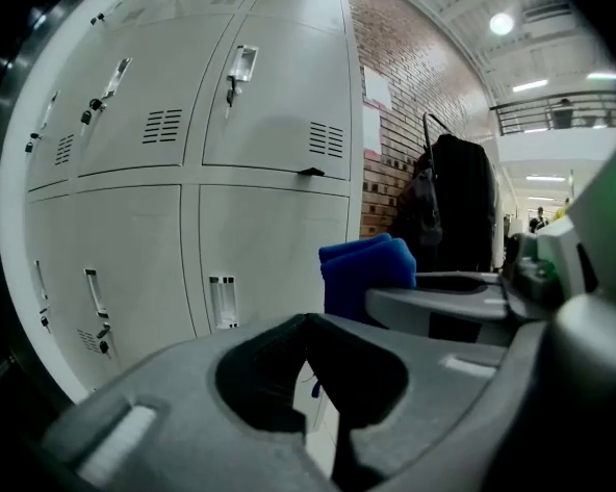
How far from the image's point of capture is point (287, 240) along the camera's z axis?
0.269 meters

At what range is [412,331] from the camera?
80 mm

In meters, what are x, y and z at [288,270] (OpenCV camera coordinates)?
(-0.035, 0.045, 0.279)

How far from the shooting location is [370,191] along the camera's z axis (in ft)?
2.657

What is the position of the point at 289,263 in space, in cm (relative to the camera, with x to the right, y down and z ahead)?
(-3.2, 3.2, 27.7)

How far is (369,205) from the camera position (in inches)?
32.37

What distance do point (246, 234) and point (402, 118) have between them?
4.195 ft

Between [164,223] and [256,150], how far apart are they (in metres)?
0.190

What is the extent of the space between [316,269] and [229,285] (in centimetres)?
16.0

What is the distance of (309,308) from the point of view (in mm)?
307

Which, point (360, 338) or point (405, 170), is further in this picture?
point (405, 170)

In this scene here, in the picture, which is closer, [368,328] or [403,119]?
[368,328]

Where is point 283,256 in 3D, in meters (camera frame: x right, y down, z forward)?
(-0.043, 0.018, 0.271)

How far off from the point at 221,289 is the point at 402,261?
0.268 m

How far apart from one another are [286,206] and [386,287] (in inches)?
7.90

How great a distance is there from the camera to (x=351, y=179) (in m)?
0.287

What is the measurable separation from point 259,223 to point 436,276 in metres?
0.242

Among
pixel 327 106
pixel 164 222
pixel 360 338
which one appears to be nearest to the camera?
pixel 360 338

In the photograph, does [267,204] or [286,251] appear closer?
[267,204]

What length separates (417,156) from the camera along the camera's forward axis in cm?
89.9

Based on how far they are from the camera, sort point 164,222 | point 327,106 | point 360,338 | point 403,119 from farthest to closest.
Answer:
point 403,119 > point 327,106 > point 164,222 > point 360,338

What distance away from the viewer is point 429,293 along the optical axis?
0.277 feet

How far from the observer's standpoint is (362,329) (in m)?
0.078
